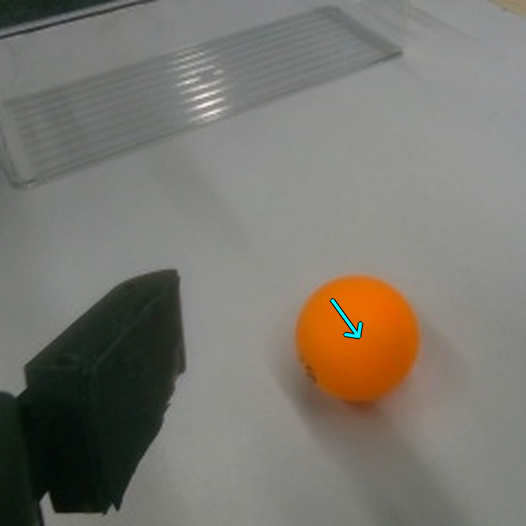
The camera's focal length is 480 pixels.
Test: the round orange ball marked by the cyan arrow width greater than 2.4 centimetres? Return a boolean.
True
